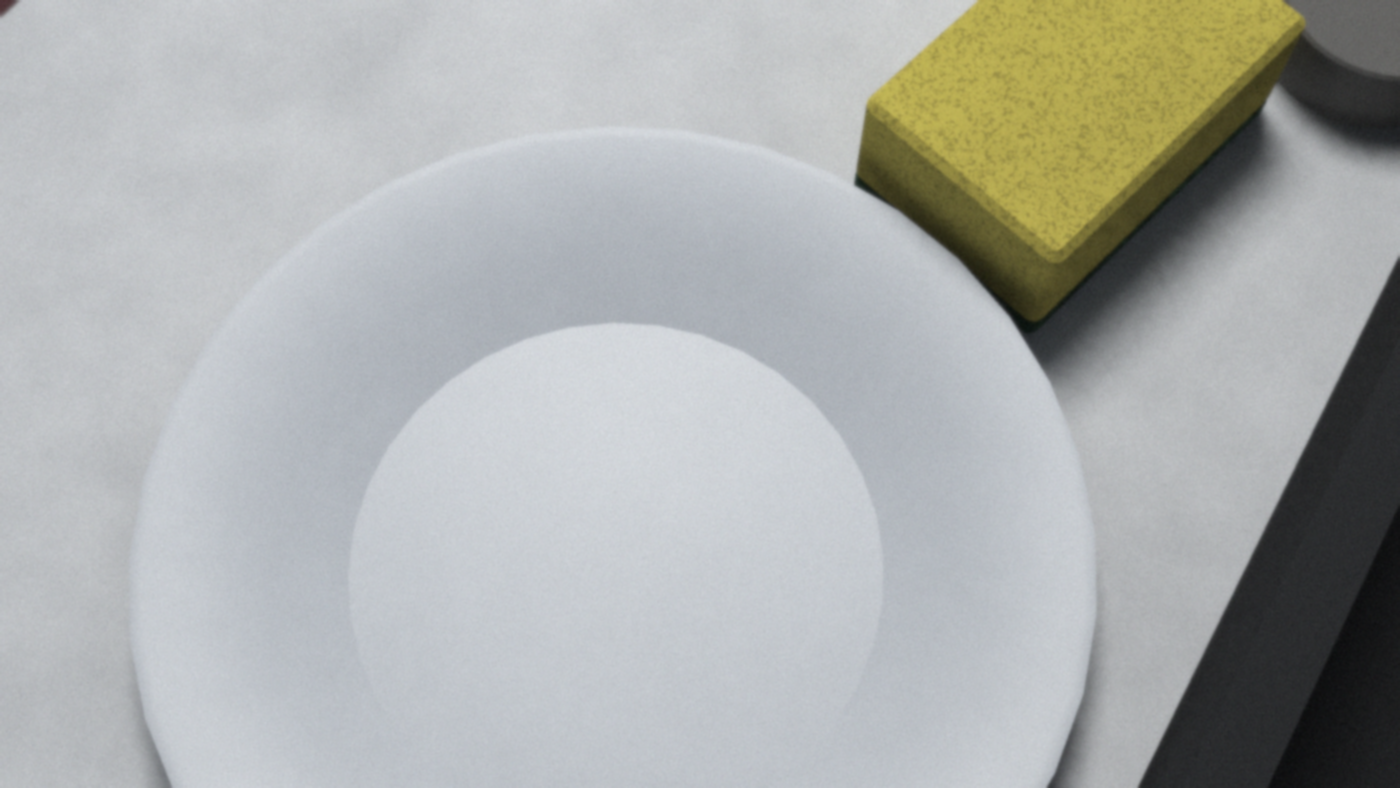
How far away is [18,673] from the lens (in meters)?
0.43

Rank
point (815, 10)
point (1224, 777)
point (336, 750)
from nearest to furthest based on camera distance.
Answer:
point (1224, 777) < point (336, 750) < point (815, 10)

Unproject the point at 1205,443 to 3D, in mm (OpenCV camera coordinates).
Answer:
(118, 12, 457)

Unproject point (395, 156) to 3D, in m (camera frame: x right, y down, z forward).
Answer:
(-0.075, -0.059, 0.486)

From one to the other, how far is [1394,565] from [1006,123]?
0.13 metres

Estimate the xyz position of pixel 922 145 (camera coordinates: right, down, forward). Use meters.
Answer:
(0.050, -0.056, 0.443)

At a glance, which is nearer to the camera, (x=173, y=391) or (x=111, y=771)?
(x=111, y=771)

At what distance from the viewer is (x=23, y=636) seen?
1.436 feet

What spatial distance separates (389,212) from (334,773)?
0.13 meters

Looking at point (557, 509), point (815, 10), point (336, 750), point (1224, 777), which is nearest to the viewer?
point (1224, 777)

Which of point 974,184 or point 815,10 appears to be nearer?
point 974,184

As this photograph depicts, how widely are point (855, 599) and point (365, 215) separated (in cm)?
14.4

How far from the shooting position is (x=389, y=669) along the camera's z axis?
1.414ft

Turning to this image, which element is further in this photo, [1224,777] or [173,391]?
[173,391]

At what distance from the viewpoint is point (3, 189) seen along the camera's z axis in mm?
482

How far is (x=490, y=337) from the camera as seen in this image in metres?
0.46

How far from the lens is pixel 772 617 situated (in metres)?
0.44

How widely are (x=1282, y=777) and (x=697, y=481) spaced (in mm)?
143

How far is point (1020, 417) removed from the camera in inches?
17.39

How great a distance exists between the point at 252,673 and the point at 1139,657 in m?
0.19

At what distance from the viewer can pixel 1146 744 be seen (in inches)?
16.91

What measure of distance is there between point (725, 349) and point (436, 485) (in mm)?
74

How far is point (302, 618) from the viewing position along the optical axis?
1.416 ft
